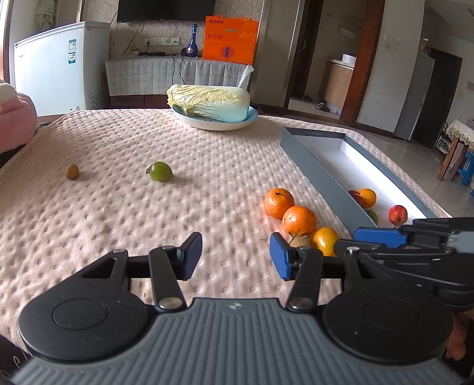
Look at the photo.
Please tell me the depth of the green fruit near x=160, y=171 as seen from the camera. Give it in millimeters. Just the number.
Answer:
286
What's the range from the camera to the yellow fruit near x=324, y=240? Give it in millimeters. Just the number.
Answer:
215
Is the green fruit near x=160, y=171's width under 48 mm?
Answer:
Yep.
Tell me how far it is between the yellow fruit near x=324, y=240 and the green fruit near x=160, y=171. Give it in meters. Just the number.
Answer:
0.221
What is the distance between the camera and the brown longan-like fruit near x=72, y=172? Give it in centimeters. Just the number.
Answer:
26.0
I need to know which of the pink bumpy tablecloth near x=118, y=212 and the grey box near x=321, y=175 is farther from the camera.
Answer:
grey box
